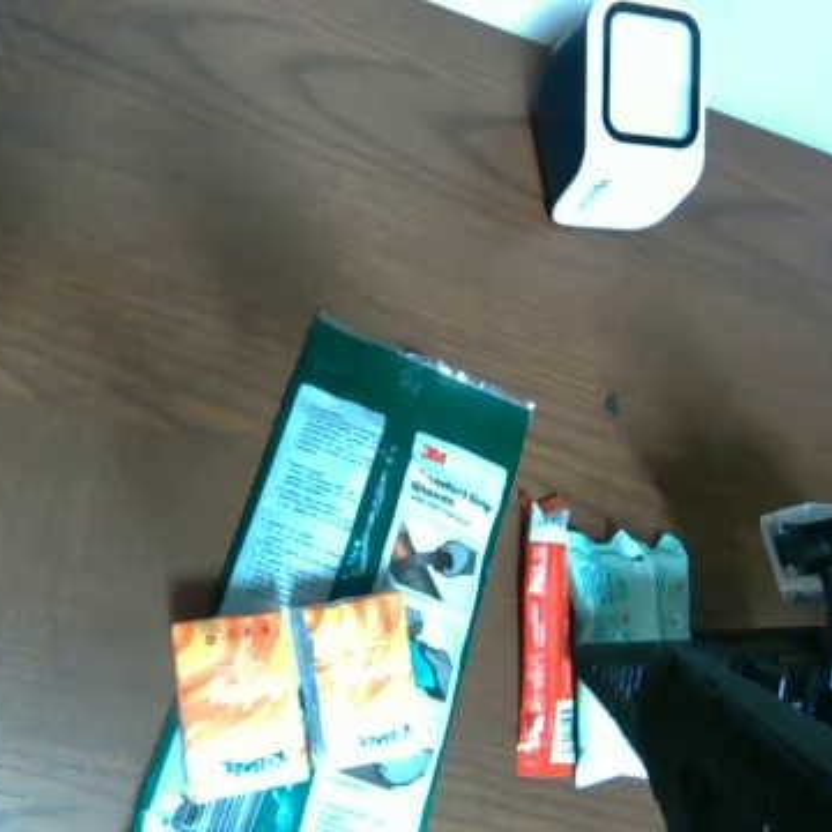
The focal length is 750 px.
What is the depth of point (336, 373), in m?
0.427
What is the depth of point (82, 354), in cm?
39.7
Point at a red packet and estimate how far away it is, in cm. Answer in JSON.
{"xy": [546, 678], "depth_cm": 40.0}
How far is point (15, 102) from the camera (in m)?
0.429
